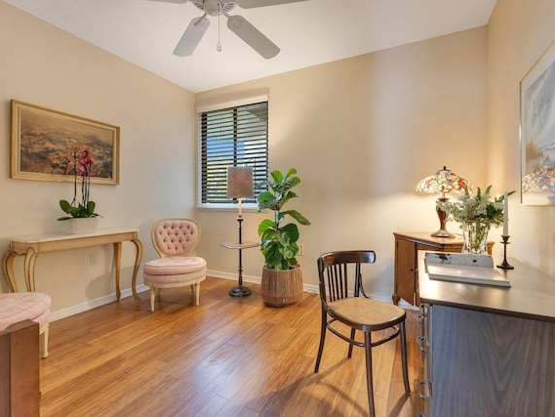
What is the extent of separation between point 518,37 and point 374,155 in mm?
1421

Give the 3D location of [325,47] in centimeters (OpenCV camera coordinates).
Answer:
(51, -171, 283)

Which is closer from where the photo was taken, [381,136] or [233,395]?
[233,395]

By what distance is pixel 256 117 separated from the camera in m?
3.68

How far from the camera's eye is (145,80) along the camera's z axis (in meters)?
3.35

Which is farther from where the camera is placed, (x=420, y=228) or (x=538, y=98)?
(x=420, y=228)

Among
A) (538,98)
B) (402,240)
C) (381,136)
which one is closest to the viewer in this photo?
(538,98)

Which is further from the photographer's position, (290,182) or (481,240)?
(290,182)

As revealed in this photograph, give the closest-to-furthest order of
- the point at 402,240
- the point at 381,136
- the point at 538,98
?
1. the point at 538,98
2. the point at 402,240
3. the point at 381,136

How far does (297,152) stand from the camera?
3.35m

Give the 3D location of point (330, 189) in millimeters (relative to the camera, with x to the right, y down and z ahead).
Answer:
(628, -222, 3160)

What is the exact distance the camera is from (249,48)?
2862mm

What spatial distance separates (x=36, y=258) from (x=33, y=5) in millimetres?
2151

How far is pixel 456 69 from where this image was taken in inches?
102

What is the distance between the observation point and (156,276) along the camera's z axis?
8.78 ft

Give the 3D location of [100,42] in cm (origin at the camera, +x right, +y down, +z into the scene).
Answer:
(-183, -172, 278)

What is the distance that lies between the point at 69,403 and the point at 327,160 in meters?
2.94

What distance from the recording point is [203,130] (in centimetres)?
408

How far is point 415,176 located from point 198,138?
3.04 meters

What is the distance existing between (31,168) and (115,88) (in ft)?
4.09

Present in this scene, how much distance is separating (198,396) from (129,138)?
2.84 metres

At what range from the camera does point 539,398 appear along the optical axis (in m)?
0.80

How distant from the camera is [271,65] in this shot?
3244mm
